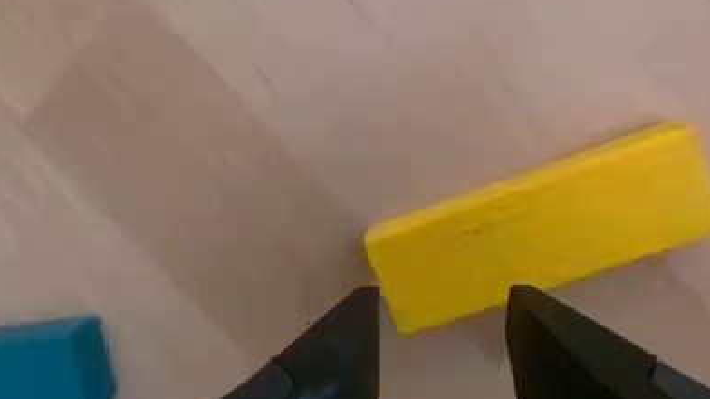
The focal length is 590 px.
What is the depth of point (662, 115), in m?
0.14
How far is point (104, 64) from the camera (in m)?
0.15
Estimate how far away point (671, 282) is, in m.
0.15
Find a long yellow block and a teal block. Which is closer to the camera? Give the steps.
Long yellow block: pixel (620, 204), depth ≈ 12.9 cm
Teal block: pixel (17, 376), depth ≈ 15.2 cm
Comparison: 12.9 < 15.2
Closer: long yellow block
